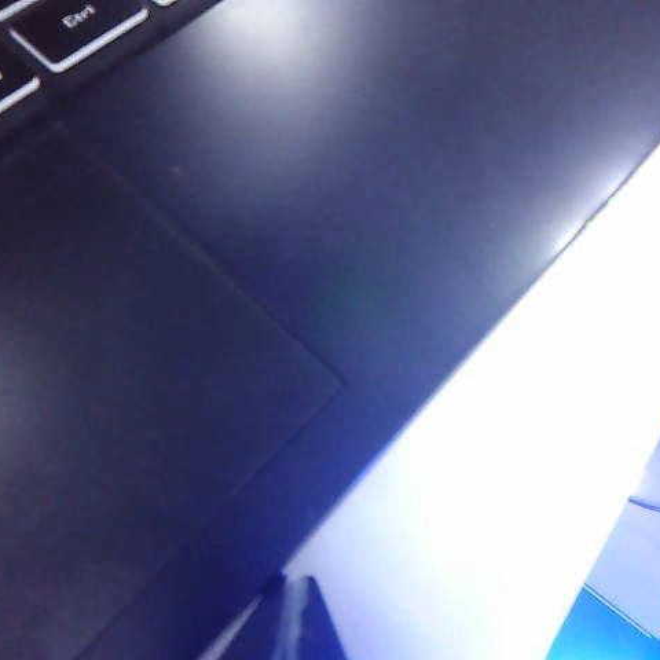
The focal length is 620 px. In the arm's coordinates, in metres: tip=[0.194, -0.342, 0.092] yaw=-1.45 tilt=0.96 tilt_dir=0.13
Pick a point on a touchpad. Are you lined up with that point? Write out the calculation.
Touchpad: at (84, 399)
Spot straight below the gripper: (294, 581)
Gap right in the image ~ -0.031 m
Gap up in the image ~ 0.023 m
Image right, in the arm's axes = (cos(yaw), sin(yaw)) = (cos(-1.45), sin(-1.45)) = (0.121, -0.993)
Image up, in the arm's axes = (-sin(yaw), cos(yaw)) = (0.993, 0.121)
Move = gap right * image right + gap up * image up = -0.031 * (0.121, -0.993) + 0.023 * (0.993, 0.121) = (0.019, 0.034) m
New position = tip + move = (0.194, -0.342) + (0.019, 0.034) = (0.213, -0.308) m
Distance to move = sqrt(0.019**2 + 0.034**2) = 0.039 m
Lined up (within 0.02 m)? 0.039 >= 0.02, so no
